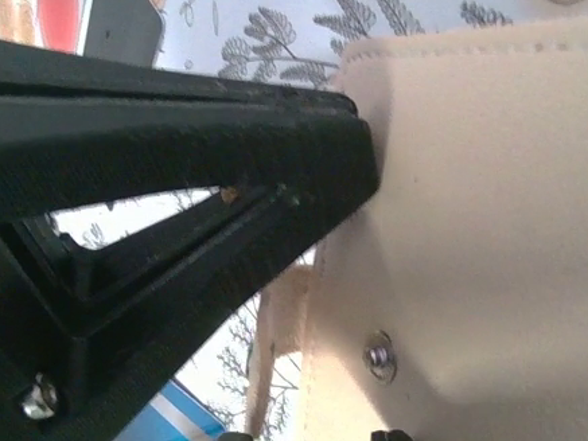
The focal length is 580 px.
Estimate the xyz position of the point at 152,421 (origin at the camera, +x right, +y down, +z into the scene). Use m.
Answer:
(-0.055, 0.079, 0.223)

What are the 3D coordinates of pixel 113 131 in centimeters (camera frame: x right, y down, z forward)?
(-2.3, -1.1, 7.5)

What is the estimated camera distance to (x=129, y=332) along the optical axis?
0.096 meters

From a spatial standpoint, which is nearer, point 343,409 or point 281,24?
point 343,409

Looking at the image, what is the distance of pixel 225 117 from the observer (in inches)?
3.28

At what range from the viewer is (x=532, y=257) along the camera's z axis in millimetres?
73

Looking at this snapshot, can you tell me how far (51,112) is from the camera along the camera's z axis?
7.5 centimetres

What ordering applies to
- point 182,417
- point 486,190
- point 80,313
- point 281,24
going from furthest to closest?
point 182,417 > point 281,24 > point 80,313 > point 486,190

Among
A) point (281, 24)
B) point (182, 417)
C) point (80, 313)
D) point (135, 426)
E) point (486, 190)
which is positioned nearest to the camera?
point (486, 190)

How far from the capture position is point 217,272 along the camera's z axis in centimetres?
9.4

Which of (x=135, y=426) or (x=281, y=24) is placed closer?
(x=281, y=24)

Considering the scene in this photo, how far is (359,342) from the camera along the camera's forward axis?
0.101 m

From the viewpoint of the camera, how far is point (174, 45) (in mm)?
178

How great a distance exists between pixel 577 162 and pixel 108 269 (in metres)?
0.083

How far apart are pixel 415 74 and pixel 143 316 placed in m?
0.059

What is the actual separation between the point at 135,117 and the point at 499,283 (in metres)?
0.054

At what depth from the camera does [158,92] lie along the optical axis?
0.287 ft

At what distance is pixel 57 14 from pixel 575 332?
0.830ft

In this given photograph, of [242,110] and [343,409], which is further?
[343,409]

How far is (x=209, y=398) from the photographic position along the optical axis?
0.187 meters

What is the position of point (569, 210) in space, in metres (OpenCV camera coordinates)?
(0.033, -0.001, 0.069)
